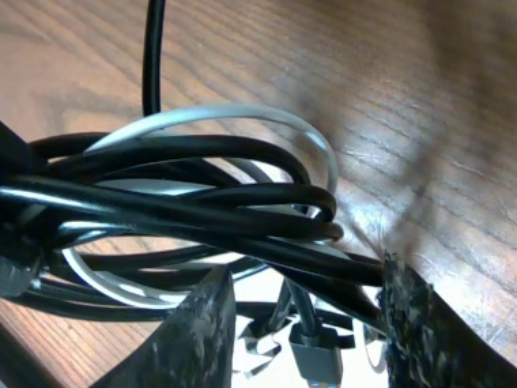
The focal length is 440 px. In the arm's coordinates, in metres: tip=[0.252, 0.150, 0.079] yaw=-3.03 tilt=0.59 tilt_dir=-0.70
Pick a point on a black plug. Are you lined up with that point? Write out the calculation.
Black plug: pixel (317, 360)
Going straight down, the gripper lands at: (390, 233)
Gap right in the image ≈ -0.008 m
Gap up in the image ≈ -0.027 m
Image right, in the arm's axes = (cos(yaw), sin(yaw)) = (cos(-3.03), sin(-3.03)) = (-0.994, -0.111)
Image up, in the arm's axes = (-sin(yaw), cos(yaw)) = (0.111, -0.994)
Move = gap right · image right + gap up · image up = -0.008 · (-0.994, -0.111) + (-0.027) · (0.111, -0.994) = (0.005, 0.028) m
Target = tip + move = (0.252, 0.150) + (0.005, 0.028) = (0.257, 0.178) m
Distance to move = √(0.005² + 0.028²) = 0.028 m
Lined up (within 0.02 m)? 0.028 ≥ 0.02, so no
